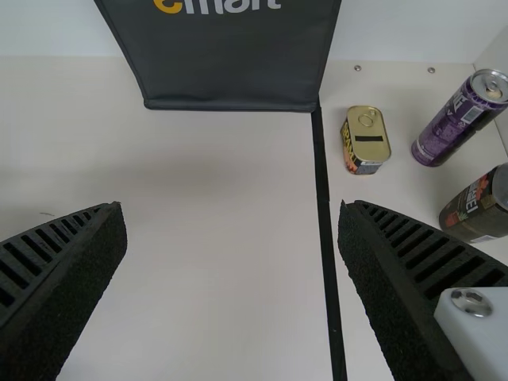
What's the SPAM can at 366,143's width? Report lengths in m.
0.065m
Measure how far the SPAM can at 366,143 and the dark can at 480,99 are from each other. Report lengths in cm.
14.5cm or so.
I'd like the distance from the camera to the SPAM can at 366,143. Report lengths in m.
Maybe 0.461m.
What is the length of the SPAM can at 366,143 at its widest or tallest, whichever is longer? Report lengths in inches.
close to 4.3in
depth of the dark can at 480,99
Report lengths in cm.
It's 36.9cm away.
